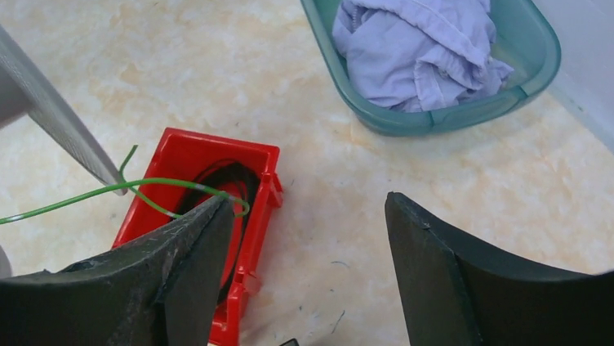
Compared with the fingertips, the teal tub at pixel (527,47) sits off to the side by 245 mm to the right.
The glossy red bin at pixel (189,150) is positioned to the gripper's left.
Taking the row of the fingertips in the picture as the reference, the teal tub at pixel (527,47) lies above it.
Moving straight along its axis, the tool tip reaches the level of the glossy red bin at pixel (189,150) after 154 mm.
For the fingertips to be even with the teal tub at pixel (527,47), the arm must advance 273 mm.
